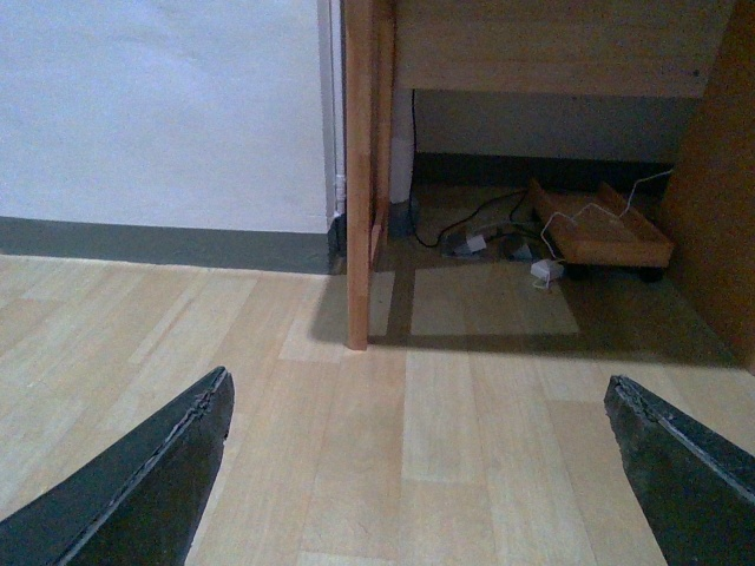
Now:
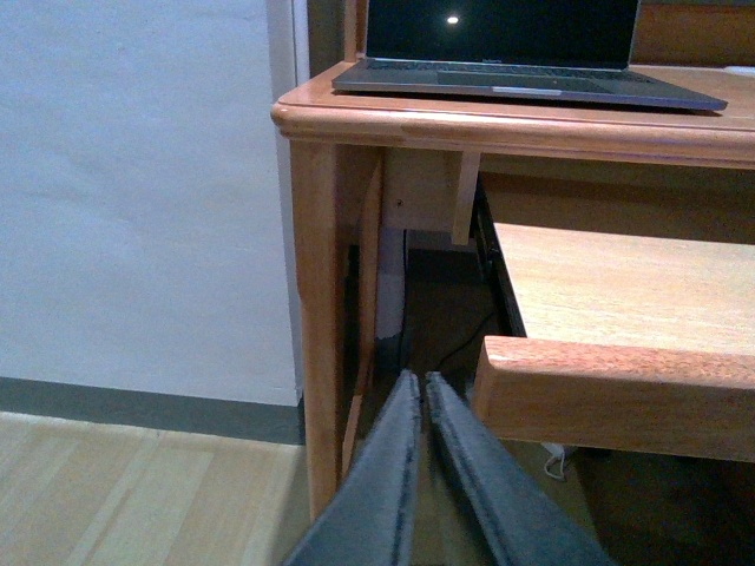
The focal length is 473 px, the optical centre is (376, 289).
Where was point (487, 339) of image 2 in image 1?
moved
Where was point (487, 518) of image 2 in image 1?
on the gripper
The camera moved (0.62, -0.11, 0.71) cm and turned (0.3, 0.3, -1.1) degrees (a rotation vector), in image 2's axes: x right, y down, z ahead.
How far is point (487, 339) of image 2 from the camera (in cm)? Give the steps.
In image 1: it moved, so can't triangulate
Depth ≈ 21.4 cm
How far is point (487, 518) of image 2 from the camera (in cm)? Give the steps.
In image 1: it moves with the camera, so can't triangulate
Depth ≈ 6.3 cm
